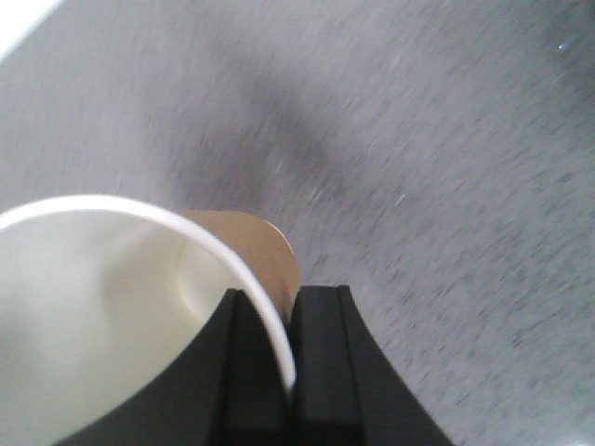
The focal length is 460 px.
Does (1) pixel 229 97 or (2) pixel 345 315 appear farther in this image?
(1) pixel 229 97

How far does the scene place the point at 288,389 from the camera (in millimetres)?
79

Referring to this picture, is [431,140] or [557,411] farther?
[431,140]

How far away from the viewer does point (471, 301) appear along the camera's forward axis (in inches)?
11.49

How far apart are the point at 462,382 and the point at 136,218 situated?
0.778ft

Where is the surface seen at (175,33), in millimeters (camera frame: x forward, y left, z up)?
(407, 99, 150)

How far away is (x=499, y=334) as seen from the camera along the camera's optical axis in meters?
0.28

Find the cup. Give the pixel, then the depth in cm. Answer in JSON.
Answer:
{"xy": [112, 308], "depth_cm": 16.4}

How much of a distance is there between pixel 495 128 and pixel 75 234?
0.892 ft

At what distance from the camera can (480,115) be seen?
0.31 meters

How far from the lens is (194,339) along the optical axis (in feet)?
0.29

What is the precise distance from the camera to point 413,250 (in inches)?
12.17

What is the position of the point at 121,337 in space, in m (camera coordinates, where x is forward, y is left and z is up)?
(0.163, 0.059, -0.047)

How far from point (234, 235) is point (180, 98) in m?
0.27

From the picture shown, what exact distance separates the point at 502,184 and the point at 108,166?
31.5cm

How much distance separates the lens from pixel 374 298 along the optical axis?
312mm

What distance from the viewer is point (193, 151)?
0.38 m

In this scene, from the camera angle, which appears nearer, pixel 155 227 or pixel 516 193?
pixel 155 227
